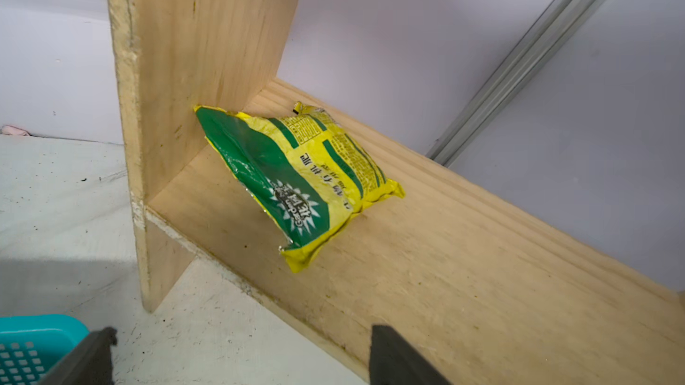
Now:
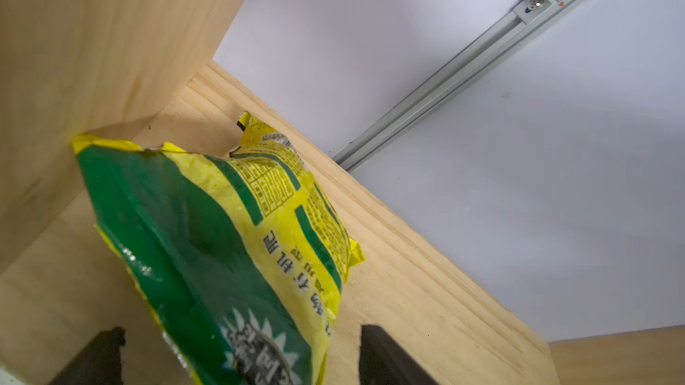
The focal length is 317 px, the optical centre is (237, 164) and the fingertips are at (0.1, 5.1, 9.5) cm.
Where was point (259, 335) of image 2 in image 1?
[291, 190]
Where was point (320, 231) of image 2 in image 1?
[343, 155]
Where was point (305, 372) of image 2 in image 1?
[322, 213]
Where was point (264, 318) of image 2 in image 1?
[296, 186]
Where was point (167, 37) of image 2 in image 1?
[234, 55]
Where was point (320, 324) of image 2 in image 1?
[338, 199]
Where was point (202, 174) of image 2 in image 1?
[260, 125]
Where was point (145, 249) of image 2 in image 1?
[230, 149]
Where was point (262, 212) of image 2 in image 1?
[298, 142]
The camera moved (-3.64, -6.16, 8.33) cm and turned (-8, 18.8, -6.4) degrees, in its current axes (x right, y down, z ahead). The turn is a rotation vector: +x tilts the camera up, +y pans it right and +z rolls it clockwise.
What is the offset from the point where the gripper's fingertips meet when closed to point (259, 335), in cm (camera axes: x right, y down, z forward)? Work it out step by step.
In image 1: (291, 190)
Lens distortion: small
Without the rotation = (291, 190) rotated by (8, -18.8, 6.4) degrees = (185, 145)
Disparity in y = 145 - 335 = -190 px
Pixels from centre = 145 - 164 = -19 px
Depth = (focal length · move down - pixels from centre · move ahead) / disparity = (317 · (-6.16) - (-19) · 8.33) / (-190) = (-1952.72 - (-158.27)) / (-190) = -1794.45 / (-190) = 9.4 cm
Right of the camera ≈ 0.6 cm
Down from the camera ≈ 4.8 cm
From the fingertips = (right, down, depth) - fingertips = (0.6, 4.8, 9.4) - (0.1, 5.1, 9.5) = (0.5, -0.3, -0.1) cm
Is that point where the fingertips would close? yes
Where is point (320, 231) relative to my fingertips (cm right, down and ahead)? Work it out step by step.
In image 1: (343, 155)
Lens distortion: small
Without the rotation = (343, 155) rotated by (8, -18.8, 6.4) degrees = (239, 117)
Disparity in y = 117 - 231 = -114 px
Pixels from centre = 117 - 164 = -47 px
Depth = (focal length · move down - pixels from centre · move ahead) / disparity = (317 · (-6.16) - (-47) · 8.33) / (-114) = (-1952.72 - (-391.51)) / (-114) = -1561.21 / (-114) = 13.7 cm
Right of the camera ≈ 3.6 cm
Down from the camera ≈ 2.7 cm
From the fingertips = (right, down, depth) - fingertips = (3.6, 2.7, 13.7) - (0.1, 5.1, 9.5) = (3.5, -2.4, 4.2) cm
Is that point where the fingertips would close? no
